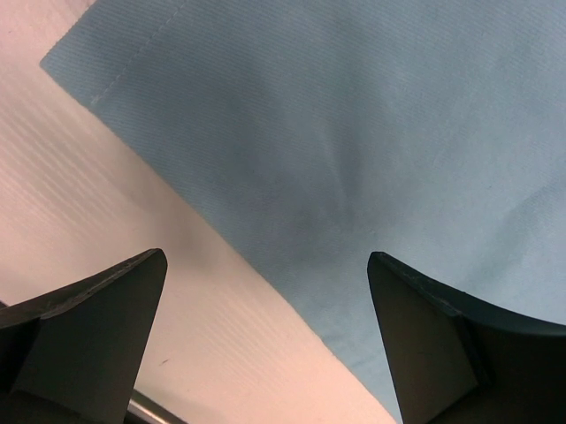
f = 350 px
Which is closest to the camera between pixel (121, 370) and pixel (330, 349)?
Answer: pixel (121, 370)
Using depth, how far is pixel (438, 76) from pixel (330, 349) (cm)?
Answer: 16.9 cm
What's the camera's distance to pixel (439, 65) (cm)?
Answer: 13.5 cm
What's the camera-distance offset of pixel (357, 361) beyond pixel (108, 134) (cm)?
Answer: 9.4 cm
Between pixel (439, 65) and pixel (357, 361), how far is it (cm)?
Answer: 18.6 cm
